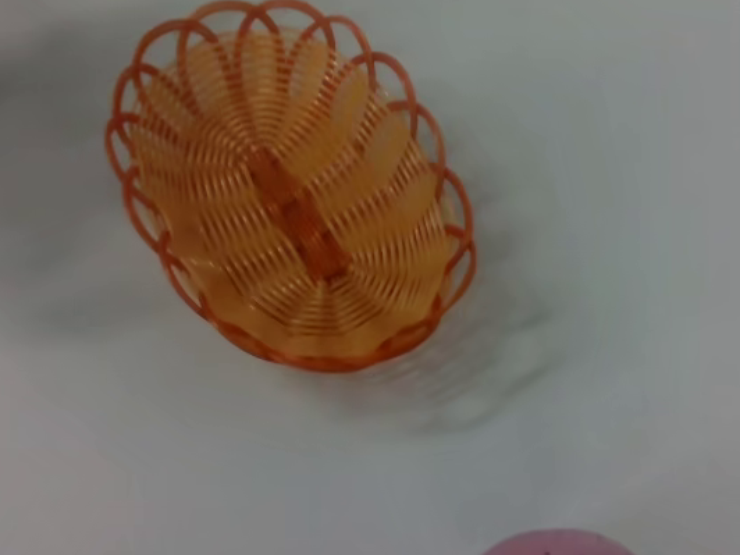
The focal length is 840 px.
depth of the spot at pixel (x=402, y=66)
No need to be exact. Tell me briefly.
=> Maybe 413 millimeters.
What depth would a depth sensor at the camera report for the spot at pixel (x=527, y=445)? No need to be exact. Tell me briefly.
=> Its depth is about 327 millimeters.
From where the camera stands, is the spot at pixel (x=281, y=28) or the spot at pixel (x=416, y=447) closer? Tell me briefly.
=> The spot at pixel (x=416, y=447) is nearer.
I want to know how far the spot at pixel (x=253, y=302) is from the camera. No need to be exact. Tell me briefly.
=> The camera is 341 millimeters from the spot at pixel (x=253, y=302).
Estimate depth: the spot at pixel (x=351, y=135). No need to be exact. Tell me briefly.
=> Estimated at 372 millimeters.
What distance is the spot at pixel (x=679, y=470) from the camera at? No need to be exact. Tell me briefly.
=> About 322 millimeters.
